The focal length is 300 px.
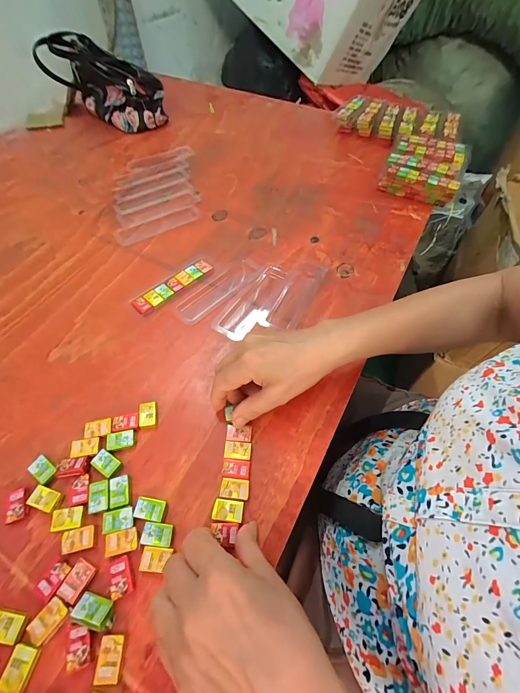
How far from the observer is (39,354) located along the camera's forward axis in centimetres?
35.9

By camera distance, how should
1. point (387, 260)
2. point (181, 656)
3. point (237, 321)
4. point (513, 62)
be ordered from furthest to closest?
point (513, 62) > point (387, 260) > point (237, 321) > point (181, 656)

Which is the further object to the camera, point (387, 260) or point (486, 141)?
point (486, 141)

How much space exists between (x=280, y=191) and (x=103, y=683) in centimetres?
61.9

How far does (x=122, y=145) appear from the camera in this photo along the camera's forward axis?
62.2 centimetres

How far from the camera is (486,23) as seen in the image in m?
0.837

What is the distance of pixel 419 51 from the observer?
103.8 cm

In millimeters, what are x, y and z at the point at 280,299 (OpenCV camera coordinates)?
(27, -64, 406)

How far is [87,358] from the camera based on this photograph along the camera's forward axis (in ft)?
1.176

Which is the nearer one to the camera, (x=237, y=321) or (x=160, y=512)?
(x=160, y=512)

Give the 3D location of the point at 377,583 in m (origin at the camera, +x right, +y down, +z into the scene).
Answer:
(0.106, 0.214, 0.273)

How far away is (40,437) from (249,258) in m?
0.336

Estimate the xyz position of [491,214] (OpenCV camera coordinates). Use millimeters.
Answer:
(535, -307, 701)

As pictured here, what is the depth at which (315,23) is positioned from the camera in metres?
0.724

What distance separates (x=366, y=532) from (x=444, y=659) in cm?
12.3

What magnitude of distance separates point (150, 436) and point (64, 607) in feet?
0.451

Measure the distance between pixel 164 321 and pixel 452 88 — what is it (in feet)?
4.512

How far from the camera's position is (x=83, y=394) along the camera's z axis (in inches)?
13.17

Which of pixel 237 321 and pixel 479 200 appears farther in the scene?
pixel 479 200

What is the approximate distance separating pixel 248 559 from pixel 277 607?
0.046m

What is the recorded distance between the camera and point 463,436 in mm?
218

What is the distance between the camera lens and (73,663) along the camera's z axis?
0.214m

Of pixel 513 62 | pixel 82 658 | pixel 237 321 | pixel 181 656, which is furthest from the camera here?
pixel 513 62
